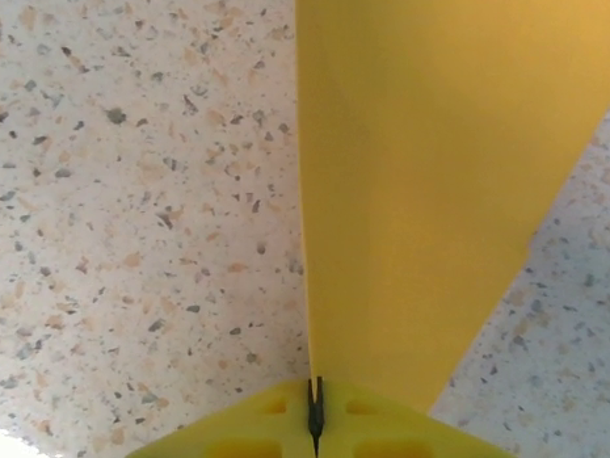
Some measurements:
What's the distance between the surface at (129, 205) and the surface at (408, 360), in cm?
7.0cm

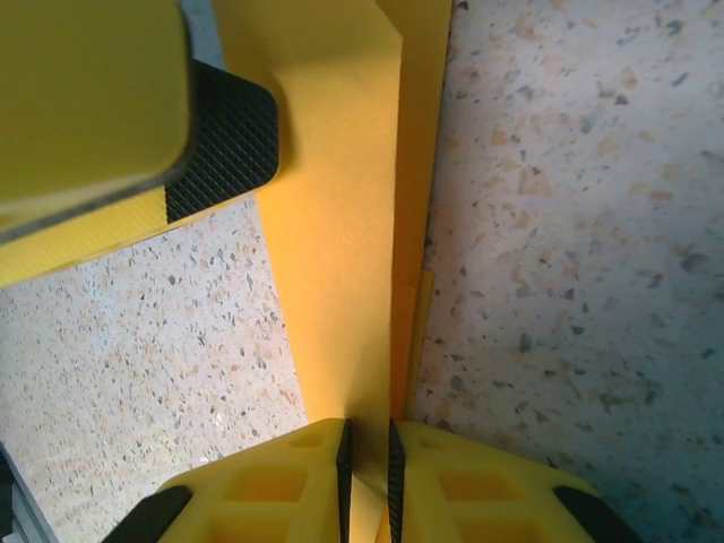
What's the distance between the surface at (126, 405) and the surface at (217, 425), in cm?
6.6cm

